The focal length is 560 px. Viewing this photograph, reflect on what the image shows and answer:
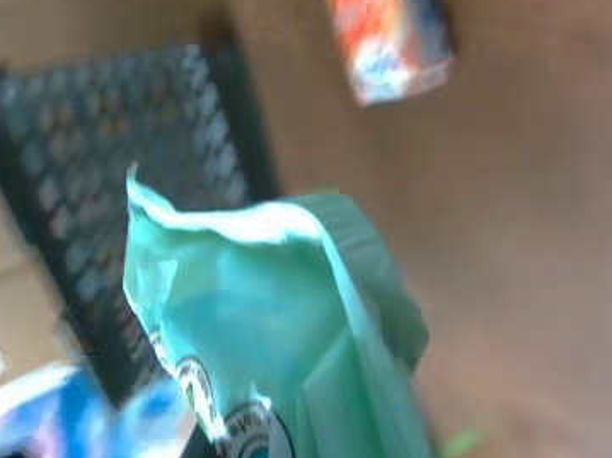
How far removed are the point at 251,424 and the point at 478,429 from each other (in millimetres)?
361

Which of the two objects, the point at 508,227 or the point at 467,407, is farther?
the point at 467,407

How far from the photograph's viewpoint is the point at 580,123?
20.2 centimetres

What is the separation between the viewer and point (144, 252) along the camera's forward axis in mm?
107

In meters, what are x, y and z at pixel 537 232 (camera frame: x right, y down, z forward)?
(0.102, 0.002, 0.248)

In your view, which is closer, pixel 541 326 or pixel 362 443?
pixel 362 443

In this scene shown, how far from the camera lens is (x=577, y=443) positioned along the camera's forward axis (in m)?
0.283

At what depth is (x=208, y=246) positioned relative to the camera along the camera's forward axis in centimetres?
9.9

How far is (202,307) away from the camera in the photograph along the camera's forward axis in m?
0.089

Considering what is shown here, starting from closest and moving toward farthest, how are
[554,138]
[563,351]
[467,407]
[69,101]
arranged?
[554,138] < [563,351] < [467,407] < [69,101]

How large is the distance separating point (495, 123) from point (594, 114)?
0.054m

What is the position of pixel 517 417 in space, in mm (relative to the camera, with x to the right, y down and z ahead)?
(124, 111, 331)

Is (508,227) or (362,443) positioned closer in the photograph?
(362,443)

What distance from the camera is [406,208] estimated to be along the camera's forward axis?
14.15 inches

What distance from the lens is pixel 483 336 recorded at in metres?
0.330

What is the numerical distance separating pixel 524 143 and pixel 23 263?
78.4 centimetres

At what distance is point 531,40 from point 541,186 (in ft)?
0.198

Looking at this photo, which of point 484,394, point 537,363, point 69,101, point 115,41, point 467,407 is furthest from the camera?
point 115,41

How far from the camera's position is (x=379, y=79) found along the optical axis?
0.852ft

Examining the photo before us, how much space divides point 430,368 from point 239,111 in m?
0.334

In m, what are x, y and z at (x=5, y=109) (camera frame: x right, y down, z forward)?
(-0.283, -0.112, 0.505)

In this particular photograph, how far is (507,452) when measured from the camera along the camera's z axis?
0.361 meters

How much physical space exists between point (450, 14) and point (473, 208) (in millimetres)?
97
